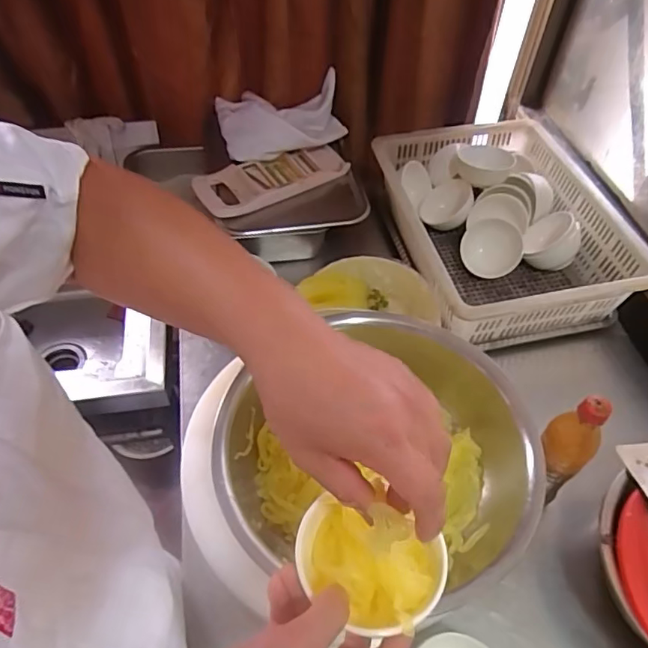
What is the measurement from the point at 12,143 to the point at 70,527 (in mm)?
265

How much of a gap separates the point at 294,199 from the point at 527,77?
0.725 meters

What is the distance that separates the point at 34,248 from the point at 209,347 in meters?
0.582

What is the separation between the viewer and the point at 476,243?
1.031 m

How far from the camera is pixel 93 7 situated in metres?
1.045

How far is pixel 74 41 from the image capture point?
3.530 ft

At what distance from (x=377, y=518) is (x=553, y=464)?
1.364 feet

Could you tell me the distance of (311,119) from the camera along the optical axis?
118.1 cm

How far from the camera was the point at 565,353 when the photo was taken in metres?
0.953

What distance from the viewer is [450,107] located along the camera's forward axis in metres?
1.284

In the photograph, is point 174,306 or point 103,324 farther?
point 103,324

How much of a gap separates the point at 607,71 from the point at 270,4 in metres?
0.814

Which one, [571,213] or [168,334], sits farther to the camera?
[571,213]

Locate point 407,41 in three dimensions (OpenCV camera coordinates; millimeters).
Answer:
(216, -726, 1382)

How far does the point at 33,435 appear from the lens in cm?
32.8

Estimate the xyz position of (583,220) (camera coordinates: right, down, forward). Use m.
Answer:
(0.503, -0.200, 1.028)

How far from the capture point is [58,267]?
397 millimetres

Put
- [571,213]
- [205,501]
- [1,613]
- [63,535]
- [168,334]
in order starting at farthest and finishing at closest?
[571,213]
[168,334]
[205,501]
[63,535]
[1,613]

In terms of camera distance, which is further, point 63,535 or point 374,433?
point 63,535

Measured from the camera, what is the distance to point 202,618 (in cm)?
66.3

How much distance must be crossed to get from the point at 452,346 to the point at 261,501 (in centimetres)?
32.8

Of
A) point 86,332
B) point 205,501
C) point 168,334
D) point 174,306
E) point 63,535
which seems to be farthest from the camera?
point 86,332

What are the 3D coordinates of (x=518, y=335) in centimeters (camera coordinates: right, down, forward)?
(34.8, 2.1, 93.9)
